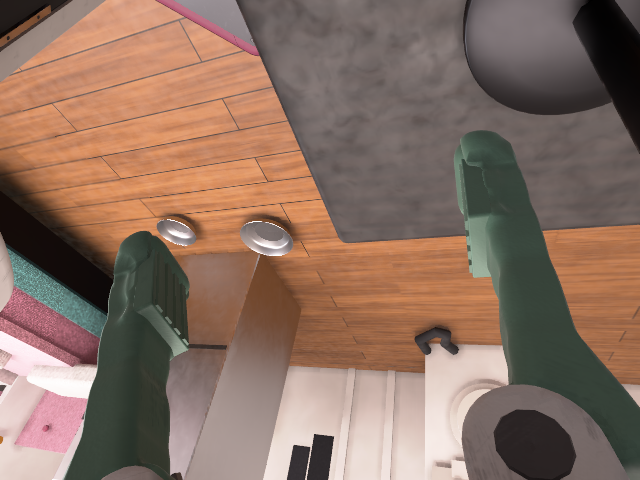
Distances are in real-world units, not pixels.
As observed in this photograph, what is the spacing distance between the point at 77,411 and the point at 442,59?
323.8cm

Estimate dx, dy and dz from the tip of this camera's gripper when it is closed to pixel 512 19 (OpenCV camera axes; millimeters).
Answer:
(151, -160, 156)

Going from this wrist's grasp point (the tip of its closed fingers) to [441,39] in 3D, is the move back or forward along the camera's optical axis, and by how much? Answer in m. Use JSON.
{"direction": "forward", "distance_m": 0.197}

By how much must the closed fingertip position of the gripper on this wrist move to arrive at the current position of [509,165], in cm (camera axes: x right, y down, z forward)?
(5.7, -1.3, -2.9)

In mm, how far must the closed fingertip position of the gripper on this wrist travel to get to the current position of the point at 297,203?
1538

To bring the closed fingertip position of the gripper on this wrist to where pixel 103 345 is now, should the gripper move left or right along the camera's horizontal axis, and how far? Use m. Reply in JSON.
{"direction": "left", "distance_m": 0.051}

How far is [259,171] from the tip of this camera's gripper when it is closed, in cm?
146.2

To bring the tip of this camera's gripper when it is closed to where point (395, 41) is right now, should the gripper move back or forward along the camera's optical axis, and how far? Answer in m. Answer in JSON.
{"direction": "forward", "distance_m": 0.204}

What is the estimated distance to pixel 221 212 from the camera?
1804 mm

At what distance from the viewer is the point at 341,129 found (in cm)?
42.2

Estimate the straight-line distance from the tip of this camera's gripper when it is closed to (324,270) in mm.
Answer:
1914

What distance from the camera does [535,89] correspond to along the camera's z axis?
330mm

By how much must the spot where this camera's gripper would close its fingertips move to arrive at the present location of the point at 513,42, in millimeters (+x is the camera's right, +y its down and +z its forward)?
(158, -149, 169)

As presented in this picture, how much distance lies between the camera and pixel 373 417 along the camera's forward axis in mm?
2830

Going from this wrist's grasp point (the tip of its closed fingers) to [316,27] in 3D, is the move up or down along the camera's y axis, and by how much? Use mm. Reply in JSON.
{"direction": "up", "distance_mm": 182}

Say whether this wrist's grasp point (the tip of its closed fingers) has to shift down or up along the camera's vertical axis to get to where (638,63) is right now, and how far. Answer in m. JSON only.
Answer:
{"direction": "up", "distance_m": 0.092}

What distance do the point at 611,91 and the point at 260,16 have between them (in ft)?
0.91

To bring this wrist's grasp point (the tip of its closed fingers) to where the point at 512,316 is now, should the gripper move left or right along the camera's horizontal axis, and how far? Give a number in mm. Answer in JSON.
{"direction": "right", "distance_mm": 39}

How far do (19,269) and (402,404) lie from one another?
251.8 centimetres

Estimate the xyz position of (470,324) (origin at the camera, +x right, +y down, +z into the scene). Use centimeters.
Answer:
(87.5, 49.1, 222.2)
